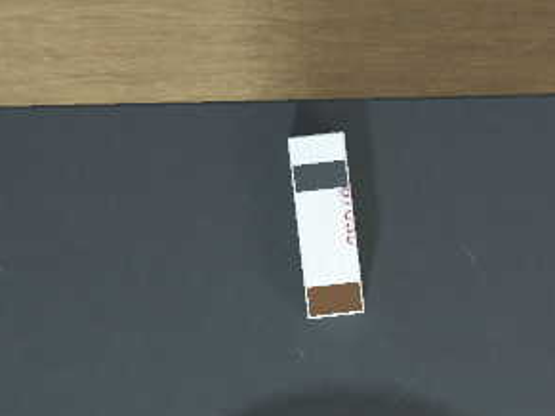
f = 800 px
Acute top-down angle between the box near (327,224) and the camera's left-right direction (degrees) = 84
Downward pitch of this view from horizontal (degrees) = 85
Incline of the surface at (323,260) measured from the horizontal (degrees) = 0
